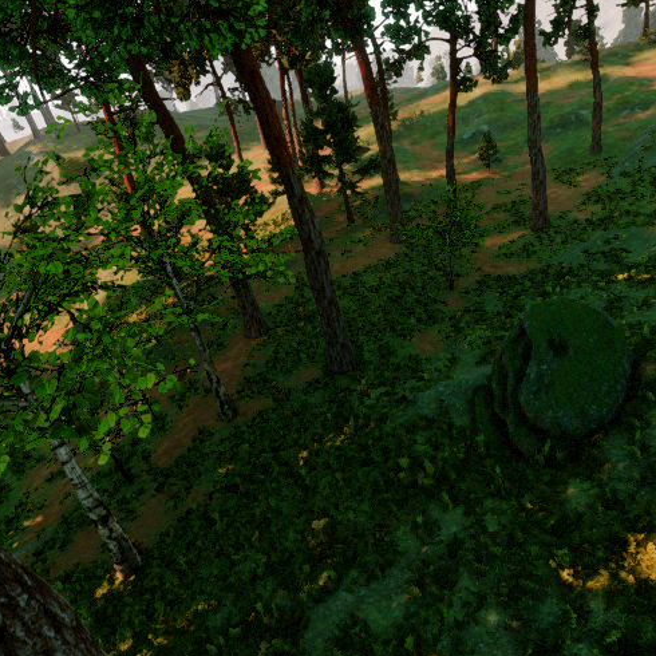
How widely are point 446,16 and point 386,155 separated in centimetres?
813

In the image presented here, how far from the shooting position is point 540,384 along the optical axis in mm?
9755

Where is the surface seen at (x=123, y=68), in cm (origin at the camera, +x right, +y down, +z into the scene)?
(-701, -893, 1421)

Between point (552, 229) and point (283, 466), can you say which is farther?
point (552, 229)

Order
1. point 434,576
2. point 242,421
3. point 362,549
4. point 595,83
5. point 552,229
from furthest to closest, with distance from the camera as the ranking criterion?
point 595,83, point 552,229, point 242,421, point 362,549, point 434,576

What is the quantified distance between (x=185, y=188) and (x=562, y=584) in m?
63.6

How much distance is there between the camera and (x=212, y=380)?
17256 millimetres

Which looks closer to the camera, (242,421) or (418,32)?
(242,421)

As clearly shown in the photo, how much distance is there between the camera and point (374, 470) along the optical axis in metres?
11.4

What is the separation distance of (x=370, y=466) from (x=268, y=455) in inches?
156

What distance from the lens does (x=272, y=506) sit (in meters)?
12.2

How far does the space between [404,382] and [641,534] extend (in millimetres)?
9151

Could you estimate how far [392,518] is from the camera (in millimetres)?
10080

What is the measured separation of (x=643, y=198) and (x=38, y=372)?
4072cm

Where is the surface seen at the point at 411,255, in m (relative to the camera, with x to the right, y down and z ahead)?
(5.37, -4.74, 27.04)

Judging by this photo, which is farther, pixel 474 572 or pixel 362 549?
pixel 362 549

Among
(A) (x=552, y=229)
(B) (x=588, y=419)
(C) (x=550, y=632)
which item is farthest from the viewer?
(A) (x=552, y=229)

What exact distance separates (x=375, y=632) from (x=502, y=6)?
25.0 metres

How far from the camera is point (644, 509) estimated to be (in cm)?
712

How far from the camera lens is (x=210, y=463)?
1567 centimetres

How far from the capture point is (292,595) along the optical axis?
9840 millimetres

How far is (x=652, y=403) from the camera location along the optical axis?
28.6 feet

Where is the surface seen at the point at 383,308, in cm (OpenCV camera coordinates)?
(295, -109, 2257)
